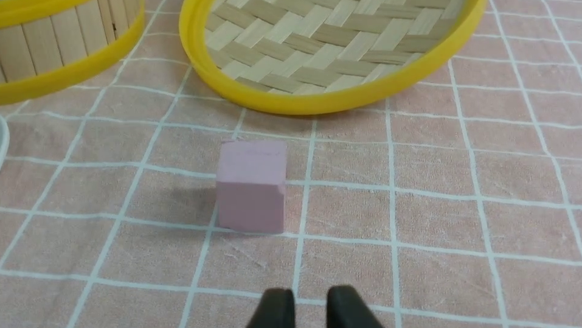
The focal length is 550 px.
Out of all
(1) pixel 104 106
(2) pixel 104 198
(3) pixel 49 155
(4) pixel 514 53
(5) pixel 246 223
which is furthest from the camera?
(4) pixel 514 53

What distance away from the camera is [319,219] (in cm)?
29.8

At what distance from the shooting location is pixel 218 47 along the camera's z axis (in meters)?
0.422

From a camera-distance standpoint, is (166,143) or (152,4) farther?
(152,4)

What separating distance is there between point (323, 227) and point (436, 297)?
0.068 meters

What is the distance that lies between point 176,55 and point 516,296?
0.962 feet

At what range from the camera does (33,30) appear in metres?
0.356

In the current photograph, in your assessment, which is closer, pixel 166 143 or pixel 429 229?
pixel 429 229

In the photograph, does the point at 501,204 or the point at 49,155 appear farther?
the point at 49,155

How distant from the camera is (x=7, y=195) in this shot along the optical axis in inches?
12.10

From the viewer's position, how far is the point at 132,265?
0.271m

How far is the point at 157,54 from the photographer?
42.5 cm

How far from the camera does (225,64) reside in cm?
40.8

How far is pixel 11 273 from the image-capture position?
266 mm

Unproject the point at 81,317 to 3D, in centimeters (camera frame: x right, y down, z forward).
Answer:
(-9.5, 7.0, 24.9)

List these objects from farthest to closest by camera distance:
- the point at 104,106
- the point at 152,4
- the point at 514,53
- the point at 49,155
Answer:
the point at 152,4
the point at 514,53
the point at 104,106
the point at 49,155

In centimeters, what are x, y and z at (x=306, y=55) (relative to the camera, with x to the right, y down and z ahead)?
(1.2, -8.0, 40.8)

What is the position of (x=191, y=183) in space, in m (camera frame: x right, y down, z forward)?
(-0.057, 0.011, 0.317)

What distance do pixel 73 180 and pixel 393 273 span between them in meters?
0.187

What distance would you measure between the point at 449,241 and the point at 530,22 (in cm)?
27.7

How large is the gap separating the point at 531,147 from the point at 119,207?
0.251 meters

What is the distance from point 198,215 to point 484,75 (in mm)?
244

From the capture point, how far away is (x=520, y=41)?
17.85 inches
